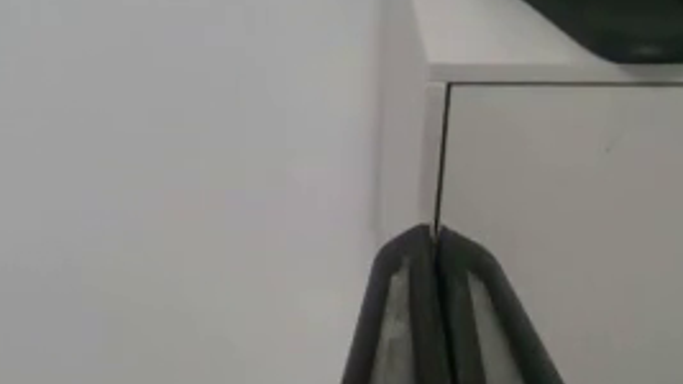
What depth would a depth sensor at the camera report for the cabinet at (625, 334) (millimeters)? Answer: roughly 407 millimetres
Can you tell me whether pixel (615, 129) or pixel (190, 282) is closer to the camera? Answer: pixel (615, 129)
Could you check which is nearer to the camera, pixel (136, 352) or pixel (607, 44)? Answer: pixel (607, 44)
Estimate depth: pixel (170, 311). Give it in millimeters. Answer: roughly 680 millimetres
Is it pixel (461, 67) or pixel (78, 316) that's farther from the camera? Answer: pixel (78, 316)
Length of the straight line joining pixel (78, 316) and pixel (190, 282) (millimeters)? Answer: roughly 100 millimetres
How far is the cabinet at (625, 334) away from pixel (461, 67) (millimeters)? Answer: roughly 172 millimetres
